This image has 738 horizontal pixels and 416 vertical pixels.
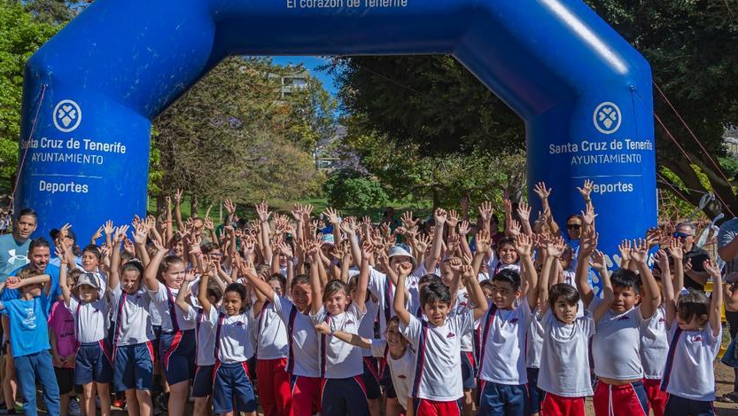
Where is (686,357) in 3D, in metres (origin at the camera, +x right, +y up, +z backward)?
(2.03, -0.96, -4.76)

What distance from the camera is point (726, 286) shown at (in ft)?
17.4

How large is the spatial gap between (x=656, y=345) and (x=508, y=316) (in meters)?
1.01

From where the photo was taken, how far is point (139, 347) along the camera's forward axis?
19.6ft

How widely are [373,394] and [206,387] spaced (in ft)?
4.33

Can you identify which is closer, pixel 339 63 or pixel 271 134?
pixel 339 63

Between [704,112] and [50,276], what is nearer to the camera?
[50,276]

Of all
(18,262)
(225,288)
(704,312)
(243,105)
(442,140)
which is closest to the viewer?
(704,312)

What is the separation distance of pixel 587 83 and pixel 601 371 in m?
3.82

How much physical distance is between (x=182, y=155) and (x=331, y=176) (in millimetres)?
14206

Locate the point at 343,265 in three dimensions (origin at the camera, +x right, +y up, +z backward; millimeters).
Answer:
(-212, -471, -6021)

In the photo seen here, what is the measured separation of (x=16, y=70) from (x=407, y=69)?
457 inches

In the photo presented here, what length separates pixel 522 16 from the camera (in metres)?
7.80

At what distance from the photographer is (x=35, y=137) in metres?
7.48

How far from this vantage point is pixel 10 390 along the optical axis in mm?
6644

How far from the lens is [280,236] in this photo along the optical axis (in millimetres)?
6923

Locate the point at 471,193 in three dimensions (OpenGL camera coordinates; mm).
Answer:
(3810, 529, -27422)

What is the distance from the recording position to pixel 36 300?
6.27m

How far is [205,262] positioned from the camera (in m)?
5.90

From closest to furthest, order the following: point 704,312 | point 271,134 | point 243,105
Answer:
point 704,312 < point 243,105 < point 271,134

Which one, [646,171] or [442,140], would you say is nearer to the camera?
[646,171]

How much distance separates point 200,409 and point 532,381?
102 inches

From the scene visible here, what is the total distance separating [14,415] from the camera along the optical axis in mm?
6635
